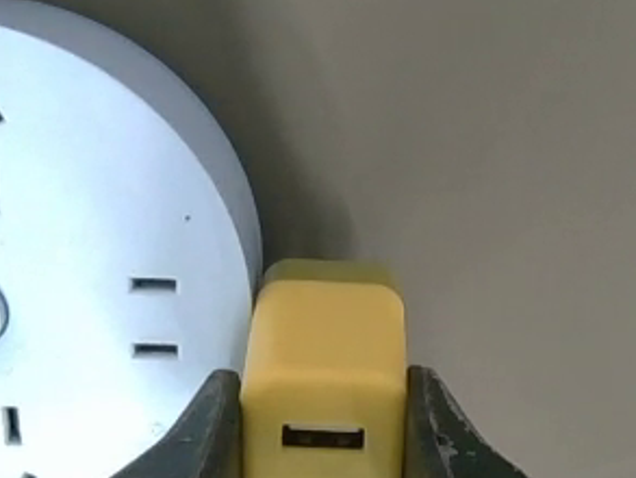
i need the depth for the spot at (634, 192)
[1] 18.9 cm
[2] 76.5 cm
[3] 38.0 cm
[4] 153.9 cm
[1] 18.9 cm
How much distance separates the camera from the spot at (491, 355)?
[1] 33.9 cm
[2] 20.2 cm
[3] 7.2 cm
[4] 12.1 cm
[2] 20.2 cm
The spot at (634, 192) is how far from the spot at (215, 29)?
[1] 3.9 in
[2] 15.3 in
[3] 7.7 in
[1] 3.9 in
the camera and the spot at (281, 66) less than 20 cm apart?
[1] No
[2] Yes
[2] Yes
